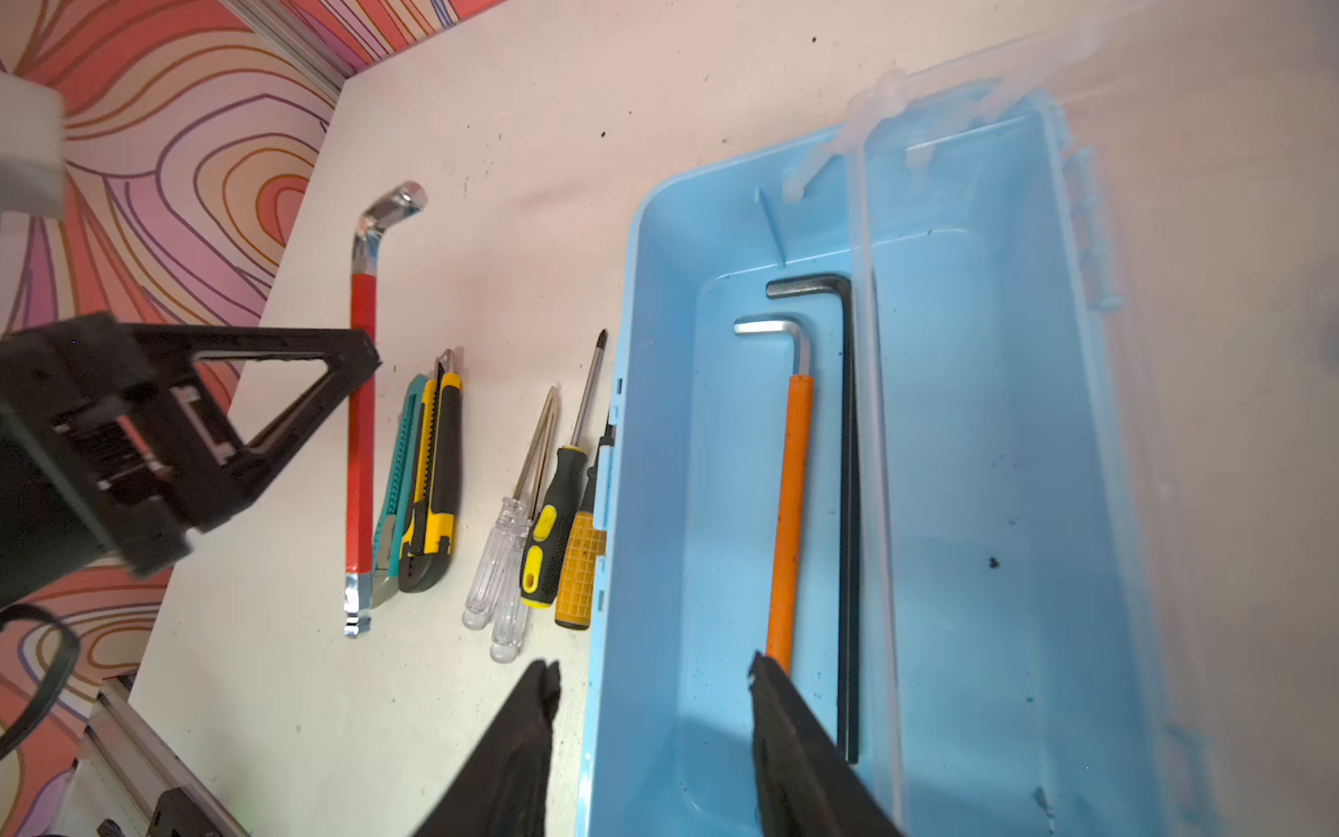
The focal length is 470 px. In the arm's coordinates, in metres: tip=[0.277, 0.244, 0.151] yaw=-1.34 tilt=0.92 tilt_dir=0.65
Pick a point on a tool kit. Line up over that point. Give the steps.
Tool kit: pixel (666, 434)
Spot straight below the gripper: (778, 636)
Gap right in the picture ≈ -0.040 m
Gap up in the picture ≈ 0.084 m
Picture right, in the arm's axes = (cos(yaw), sin(yaw)) = (cos(-1.34), sin(-1.34)) = (0.229, -0.973)
Picture up, in the arm's axes = (-sin(yaw), cos(yaw)) = (0.973, 0.229)
Move = gap right × picture right + gap up × picture up = -0.040 × (0.229, -0.973) + 0.084 × (0.973, 0.229) = (0.073, 0.058) m
New position = tip + move = (0.277, 0.244) + (0.073, 0.058) = (0.350, 0.302) m
Distance to move = √(0.073² + 0.058²) = 0.093 m
Lined up to begin with (within 0.02 m)? 0.093 ≥ 0.02, so no
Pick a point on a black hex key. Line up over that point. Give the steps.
Black hex key: pixel (849, 508)
Spot straight below the gripper: (778, 636)
Gap right in the picture ≈ 0.035 m
Gap up in the picture ≈ 0.049 m
Picture right, in the arm's axes = (cos(yaw), sin(yaw)) = (cos(-1.34), sin(-1.34)) = (0.229, -0.973)
Picture up, in the arm's axes = (-sin(yaw), cos(yaw)) = (0.973, 0.229)
Move = gap right × picture right + gap up × picture up = 0.035 × (0.229, -0.973) + 0.049 × (0.973, 0.229) = (0.056, -0.023) m
New position = tip + move = (0.277, 0.244) + (0.056, -0.023) = (0.333, 0.221) m
Distance to move = √(0.056² + (-0.023)²) = 0.061 m
Lined up to begin with (within 0.02 m)? 0.061 ≥ 0.02, so no
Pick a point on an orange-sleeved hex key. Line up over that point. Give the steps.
Orange-sleeved hex key: pixel (791, 508)
Spot straight below the gripper: (778, 636)
Gap right in the picture ≈ 0.012 m
Gap up in the picture ≈ 0.050 m
Picture right, in the arm's axes = (cos(yaw), sin(yaw)) = (cos(-1.34), sin(-1.34)) = (0.229, -0.973)
Picture up, in the arm's axes = (-sin(yaw), cos(yaw)) = (0.973, 0.229)
Move = gap right × picture right + gap up × picture up = 0.012 × (0.229, -0.973) + 0.050 × (0.973, 0.229) = (0.051, 0.000) m
New position = tip + move = (0.277, 0.244) + (0.051, 0.000) = (0.328, 0.244) m
Distance to move = √(0.051² + 0.000²) = 0.051 m
Lined up to begin with (within 0.02 m)? 0.051 ≥ 0.02, so no
